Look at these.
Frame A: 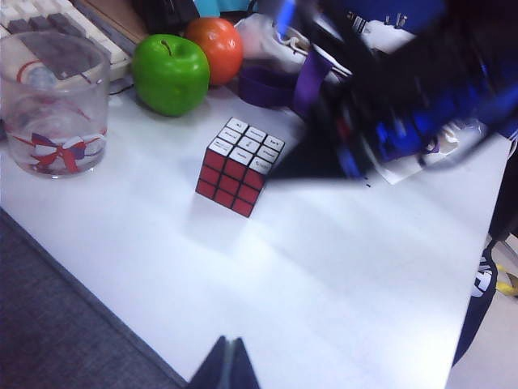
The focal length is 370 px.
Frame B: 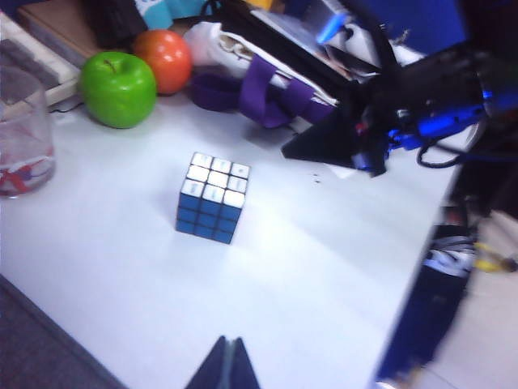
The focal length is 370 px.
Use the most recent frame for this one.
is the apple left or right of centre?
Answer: left
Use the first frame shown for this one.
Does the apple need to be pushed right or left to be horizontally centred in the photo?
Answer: right
